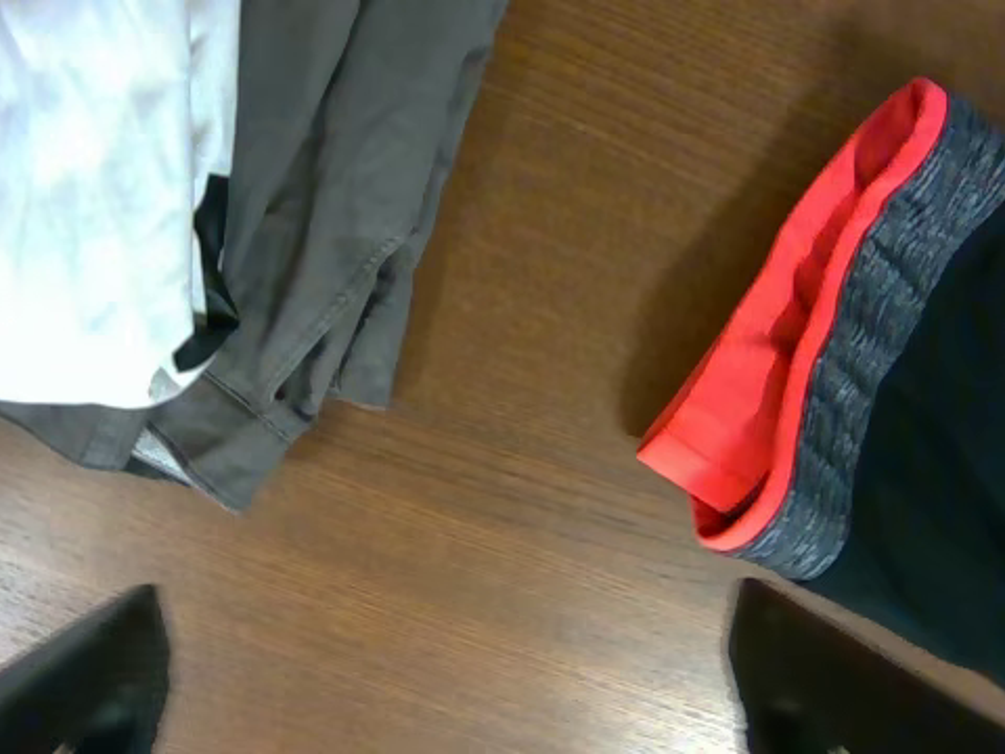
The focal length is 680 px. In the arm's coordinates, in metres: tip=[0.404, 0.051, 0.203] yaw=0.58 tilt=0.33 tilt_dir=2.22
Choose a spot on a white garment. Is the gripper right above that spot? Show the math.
White garment: at (7, 128)
Spot straight below the gripper: (463, 394)
Gap right in the picture ≈ -0.138 m
Gap up in the picture ≈ 0.093 m
Picture right, in the arm's axes = (cos(yaw), sin(yaw)) = (cos(0.58), sin(0.58)) = (0.836, 0.548)
Picture up, in the arm's axes = (-sin(yaw), cos(yaw)) = (-0.548, 0.836)
Move = gap right · picture right + gap up · picture up = -0.138 · (0.836, 0.548) + 0.093 · (-0.548, 0.836) = (-0.166, 0.002) m
Goal = tip + move = (0.404, 0.051) + (-0.166, 0.002) = (0.238, 0.053) m
Length of the move = √((-0.166)² + 0.002²) = 0.166 m
Lined up (within 0.02 m)? 0.166 ≥ 0.02, so no
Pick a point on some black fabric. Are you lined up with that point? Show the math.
Black fabric: at (980, 558)
Spot straight below the gripper: (463, 394)
Gap right in the picture ≈ 0.233 m
Gap up in the picture ≈ -0.069 m
Picture right, in the arm's axes = (cos(yaw), sin(yaw)) = (cos(0.58), sin(0.58)) = (0.836, 0.548)
Picture up, in the arm's axes = (-sin(yaw), cos(yaw)) = (-0.548, 0.836)
Move = gap right · picture right + gap up · picture up = 0.233 · (0.836, 0.548) + (-0.069) · (-0.548, 0.836) = (0.233, 0.070) m
Goal = tip + move = (0.404, 0.051) + (0.233, 0.070) = (0.637, 0.121) m
Length of the move = √(0.233² + 0.070²) = 0.243 m
Lined up (within 0.02 m)? 0.243 ≥ 0.02, so no
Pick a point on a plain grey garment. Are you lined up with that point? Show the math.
Plain grey garment: at (361, 70)
Spot straight below the gripper: (463, 394)
Gap right in the picture ≈ -0.038 m
Gap up in the picture ≈ 0.125 m
Picture right, in the arm's axes = (cos(yaw), sin(yaw)) = (cos(0.58), sin(0.58)) = (0.836, 0.548)
Picture up, in the arm's axes = (-sin(yaw), cos(yaw)) = (-0.548, 0.836)
Move = gap right · picture right + gap up · picture up = -0.038 · (0.836, 0.548) + 0.125 · (-0.548, 0.836) = (-0.100, 0.084) m
Goal = tip + move = (0.404, 0.051) + (-0.100, 0.084) = (0.304, 0.135) m
Length of the move = √((-0.100)² + 0.084²) = 0.131 m
Lined up (within 0.02 m)? 0.131 ≥ 0.02, so no
